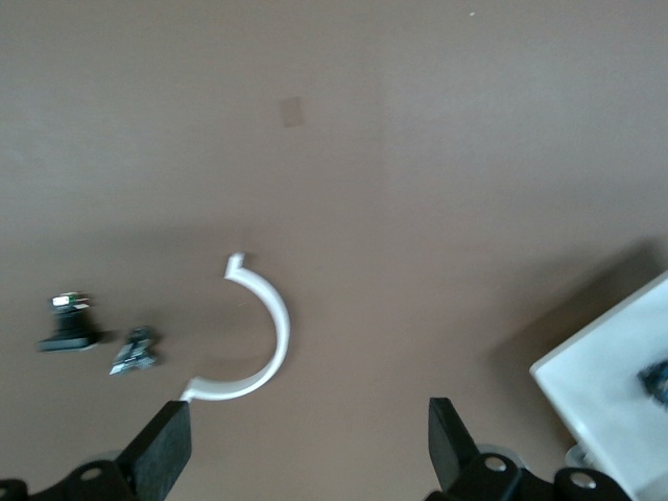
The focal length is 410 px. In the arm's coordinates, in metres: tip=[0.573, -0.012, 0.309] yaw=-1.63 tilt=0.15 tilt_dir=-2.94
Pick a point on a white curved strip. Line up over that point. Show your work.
White curved strip: at (200, 388)
Going straight down, the gripper lands at: (317, 247)
Gap right in the image ≈ -0.146 m
Gap up in the image ≈ -0.168 m
Image right, in the arm's axes = (cos(yaw), sin(yaw)) = (cos(-1.63), sin(-1.63)) = (-0.059, -0.998)
Image up, in the arm's axes = (-sin(yaw), cos(yaw)) = (0.998, -0.059)
Move = gap right × image right + gap up × image up = -0.146 × (-0.059, -0.998) + (-0.168) × (0.998, -0.059) = (-0.159, 0.156) m
New position = tip + move = (0.573, -0.012) + (-0.159, 0.156) = (0.414, 0.144) m
Length of the move = √((-0.159)² + 0.156²) = 0.223 m
Lined up to begin with (within 0.02 m)? 0.223 ≥ 0.02, so no
